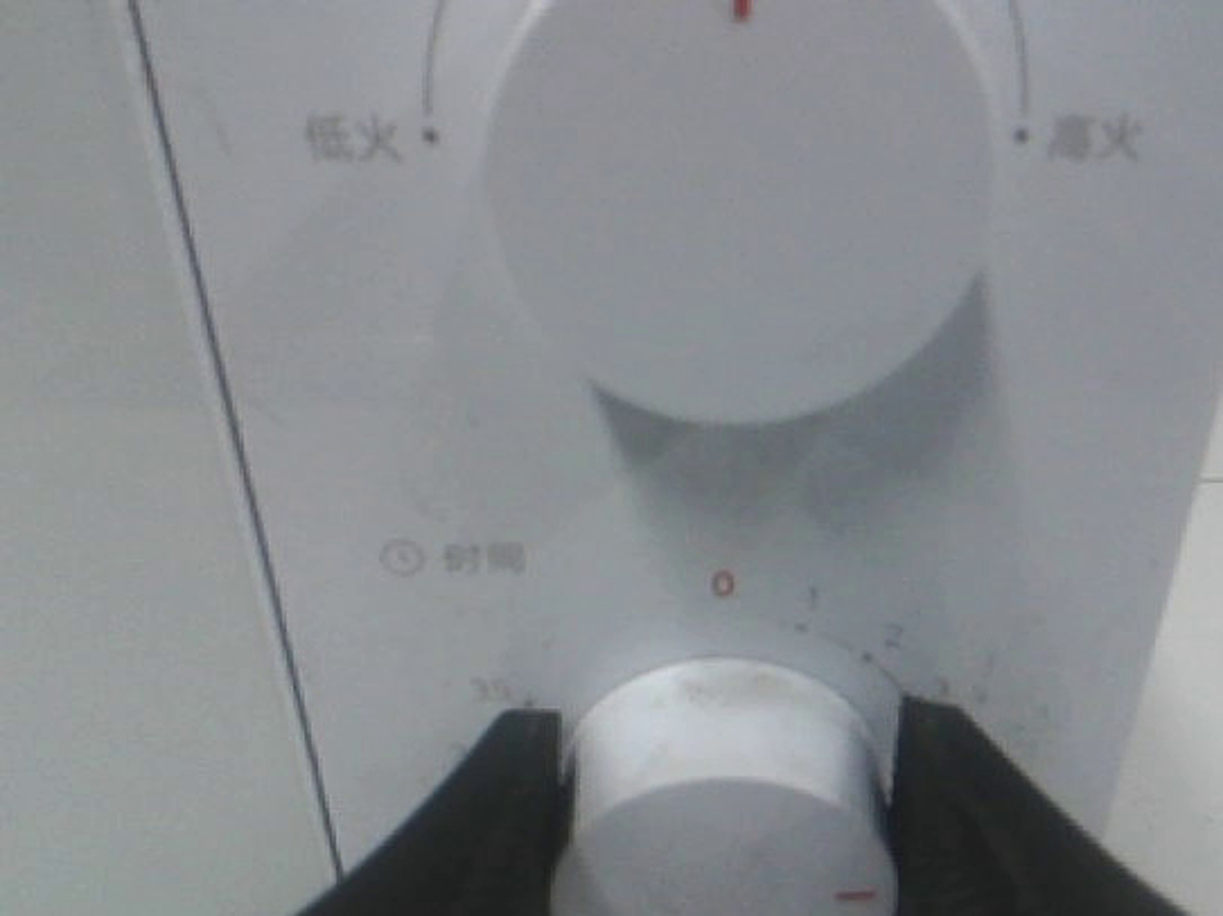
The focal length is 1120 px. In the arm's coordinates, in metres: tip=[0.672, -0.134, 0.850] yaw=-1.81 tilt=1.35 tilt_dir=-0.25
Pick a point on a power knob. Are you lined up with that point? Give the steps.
Power knob: at (736, 204)
Where the gripper would land if lowered vertically: (724, 790)
Error right in the picture ≈ -0.003 m
Error up in the picture ≈ -0.006 m, after correcting for the viewing angle (in raw pixels, the point is above the landing spot)
Picture right, in the arm's axes = (cos(yaw), sin(yaw)) = (cos(-1.81), sin(-1.81)) = (-0.237, -0.972)
Picture up, in the arm's axes = (-sin(yaw), cos(yaw)) = (0.972, -0.237)
Move = error right * picture right + error up * picture up = -0.003 * (-0.237, -0.972) + (-0.006) * (0.972, -0.237) = (-0.005, 0.004) m
Target = tip + move = (0.672, -0.134) + (-0.005, 0.004) = (0.667, -0.130) m
Distance to move = sqrt((-0.005)^2 + 0.004^2) = 0.006 m
Lined up (within 0.02 m)? 0.006 < 0.02, so yes
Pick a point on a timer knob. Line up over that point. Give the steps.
Timer knob: at (723, 835)
Where the gripper would land if lowered vertically: (724, 790)
Error right in the picture ≈ -0.001 m
Error up in the picture ≈ -0.009 m
Picture right, in the arm's axes = (cos(yaw), sin(yaw)) = (cos(-1.81), sin(-1.81)) = (-0.237, -0.972)
Picture up, in the arm's axes = (-sin(yaw), cos(yaw)) = (0.972, -0.237)
Move = error right * picture right + error up * picture up = -0.001 * (-0.237, -0.972) + (-0.009) * (0.972, -0.237) = (-0.009, 0.003) m
Target = tip + move = (0.672, -0.134) + (-0.009, 0.003) = (0.663, -0.131) m
Distance to move = sqrt((-0.009)^2 + 0.003^2) = 0.009 m
Lined up to begin with (within 0.02 m)? 0.009 < 0.02, so yes
